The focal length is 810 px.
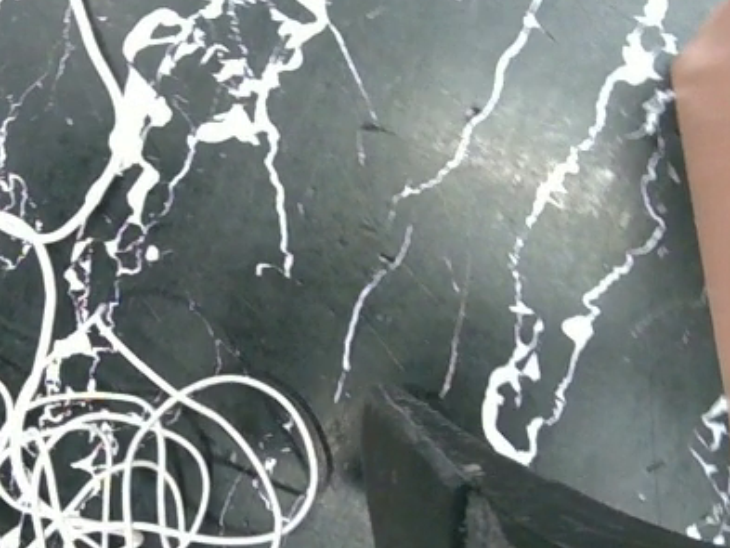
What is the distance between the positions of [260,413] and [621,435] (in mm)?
97

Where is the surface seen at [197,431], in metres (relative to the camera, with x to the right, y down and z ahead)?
(-0.051, 0.048, 0.240)

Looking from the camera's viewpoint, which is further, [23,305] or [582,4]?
[23,305]

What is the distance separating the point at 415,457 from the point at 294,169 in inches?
5.40

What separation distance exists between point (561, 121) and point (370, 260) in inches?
2.43

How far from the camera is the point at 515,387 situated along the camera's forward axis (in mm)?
228

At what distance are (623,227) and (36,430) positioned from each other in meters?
0.184

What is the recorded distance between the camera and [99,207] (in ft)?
0.805

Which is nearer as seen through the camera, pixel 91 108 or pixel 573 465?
pixel 573 465

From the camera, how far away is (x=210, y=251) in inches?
9.46

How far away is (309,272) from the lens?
0.775ft

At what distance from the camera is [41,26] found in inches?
9.81

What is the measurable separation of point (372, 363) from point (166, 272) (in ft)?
0.224

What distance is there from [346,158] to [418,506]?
0.452 ft

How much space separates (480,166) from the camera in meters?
0.230

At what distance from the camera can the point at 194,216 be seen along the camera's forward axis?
0.241 metres

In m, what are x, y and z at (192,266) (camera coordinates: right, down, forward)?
(-0.053, -0.002, 0.241)

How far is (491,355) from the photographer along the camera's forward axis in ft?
0.751

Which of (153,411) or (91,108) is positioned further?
(91,108)

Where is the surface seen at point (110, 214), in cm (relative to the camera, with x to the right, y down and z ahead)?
(-8.0, -1.9, 24.5)

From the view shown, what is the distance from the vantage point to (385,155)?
0.233 meters
